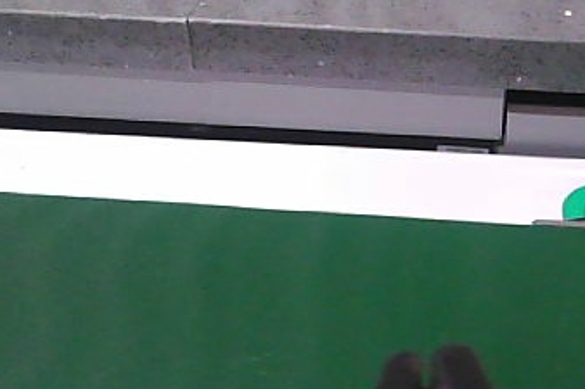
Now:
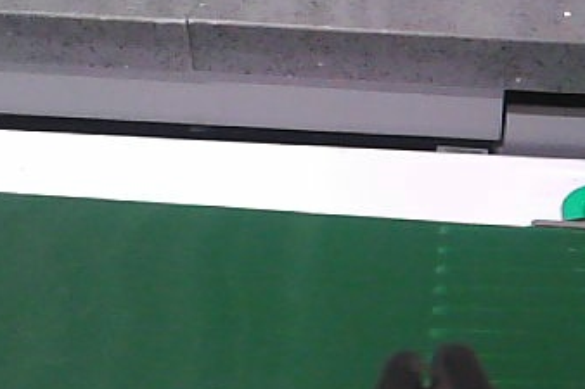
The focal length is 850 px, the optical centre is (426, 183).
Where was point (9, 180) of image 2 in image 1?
[9, 179]
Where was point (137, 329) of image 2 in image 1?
[137, 329]
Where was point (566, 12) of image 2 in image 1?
[567, 12]
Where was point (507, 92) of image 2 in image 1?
[508, 91]
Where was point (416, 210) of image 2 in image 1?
[416, 209]
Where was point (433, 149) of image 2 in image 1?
[434, 148]
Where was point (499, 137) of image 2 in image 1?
[500, 136]
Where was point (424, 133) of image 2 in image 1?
[425, 133]
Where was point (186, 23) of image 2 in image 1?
[186, 22]
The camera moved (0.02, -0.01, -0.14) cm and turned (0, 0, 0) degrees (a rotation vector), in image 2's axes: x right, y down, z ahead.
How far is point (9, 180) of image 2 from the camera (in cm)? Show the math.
Match in image 1: (9, 179)
Lens distortion: small
Corrected for the turn = (9, 179) rotated by (0, 0, 0) degrees = (9, 179)
Parallax in y = 179 - 180 = -1 px, too small to triangulate
Estimated depth: about 58.8 cm
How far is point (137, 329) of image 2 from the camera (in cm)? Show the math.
Match in image 1: (137, 329)
Lens distortion: small
Corrected for the turn = (137, 329) rotated by (0, 0, 0) degrees = (137, 329)
Parallax in x = 137 - 137 = 0 px, too small to triangulate
Estimated depth: about 36.4 cm
